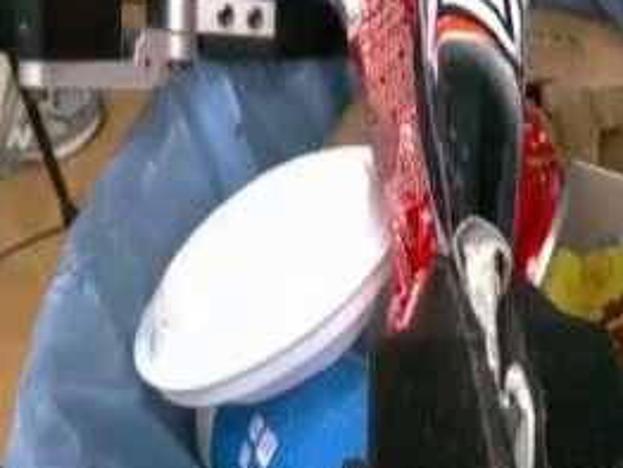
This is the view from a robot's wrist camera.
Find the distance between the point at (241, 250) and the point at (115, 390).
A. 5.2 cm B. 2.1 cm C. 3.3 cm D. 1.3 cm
A. 5.2 cm
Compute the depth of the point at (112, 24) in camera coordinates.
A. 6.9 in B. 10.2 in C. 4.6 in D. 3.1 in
B. 10.2 in
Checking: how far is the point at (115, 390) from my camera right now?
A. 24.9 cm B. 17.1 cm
A. 24.9 cm
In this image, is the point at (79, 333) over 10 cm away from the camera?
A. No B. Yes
B. Yes
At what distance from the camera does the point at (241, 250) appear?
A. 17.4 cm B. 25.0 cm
B. 25.0 cm
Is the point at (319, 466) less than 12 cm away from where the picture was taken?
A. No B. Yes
A. No
